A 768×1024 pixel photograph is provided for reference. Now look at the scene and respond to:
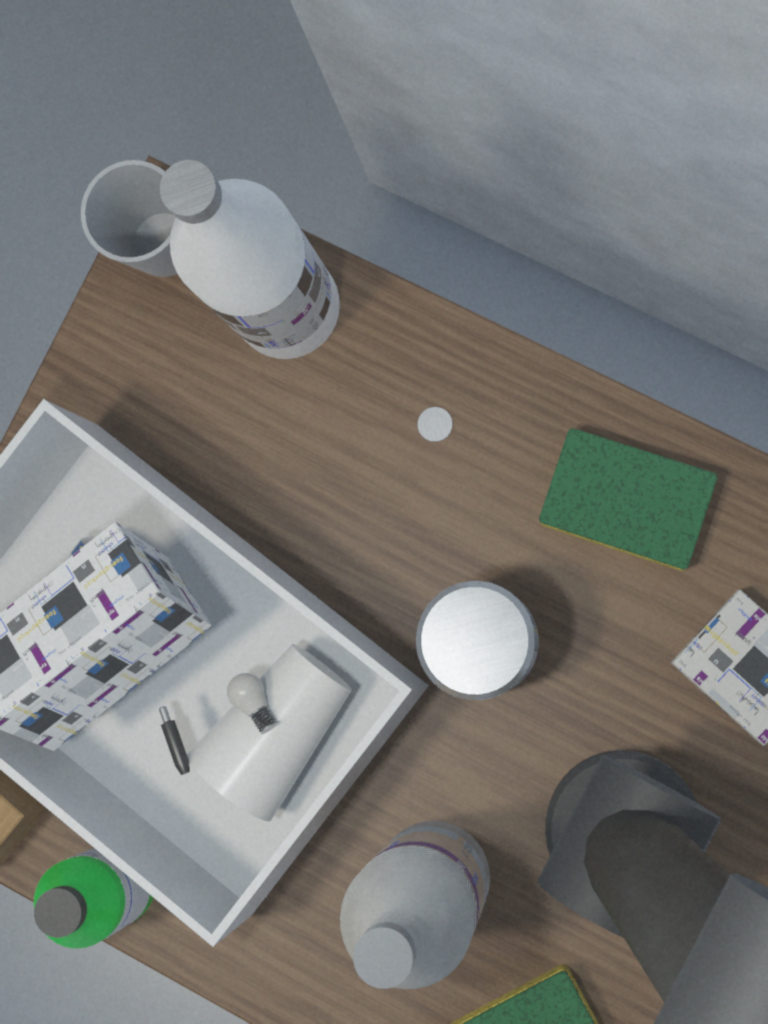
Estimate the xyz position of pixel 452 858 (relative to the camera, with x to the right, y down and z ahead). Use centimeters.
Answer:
(4.1, 20.6, 98.6)

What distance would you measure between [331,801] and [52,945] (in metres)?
0.889

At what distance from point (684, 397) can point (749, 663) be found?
761 millimetres

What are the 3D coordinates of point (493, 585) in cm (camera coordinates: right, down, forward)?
(6.8, 4.6, 103.2)

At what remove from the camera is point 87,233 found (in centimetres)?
110.0

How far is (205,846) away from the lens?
1.143m

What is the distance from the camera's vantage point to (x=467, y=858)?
40.59 inches

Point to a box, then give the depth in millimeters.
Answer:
[733, 663], 1088 millimeters

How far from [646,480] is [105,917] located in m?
0.452

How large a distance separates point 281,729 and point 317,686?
0.036m

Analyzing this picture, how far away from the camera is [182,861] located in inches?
44.14

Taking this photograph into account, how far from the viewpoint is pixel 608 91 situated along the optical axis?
1183mm

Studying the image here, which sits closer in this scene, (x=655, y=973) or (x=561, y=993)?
(x=655, y=973)

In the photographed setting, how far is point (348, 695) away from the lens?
1141mm

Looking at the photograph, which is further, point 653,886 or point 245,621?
point 245,621

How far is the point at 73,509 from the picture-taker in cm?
117.4

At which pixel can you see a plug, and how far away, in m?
[174,742], 1.088 m

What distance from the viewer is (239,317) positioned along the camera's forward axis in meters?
1.025

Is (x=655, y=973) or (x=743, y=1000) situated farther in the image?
(x=655, y=973)
